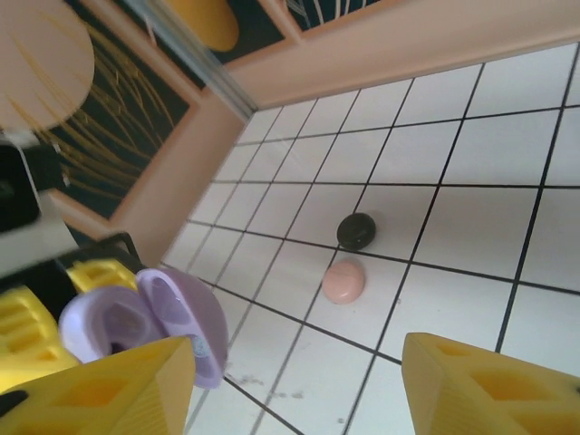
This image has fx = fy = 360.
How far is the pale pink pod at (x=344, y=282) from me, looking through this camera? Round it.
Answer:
39 centimetres
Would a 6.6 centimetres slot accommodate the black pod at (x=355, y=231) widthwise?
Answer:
yep
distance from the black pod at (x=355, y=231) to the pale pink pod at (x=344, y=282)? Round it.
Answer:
7 centimetres
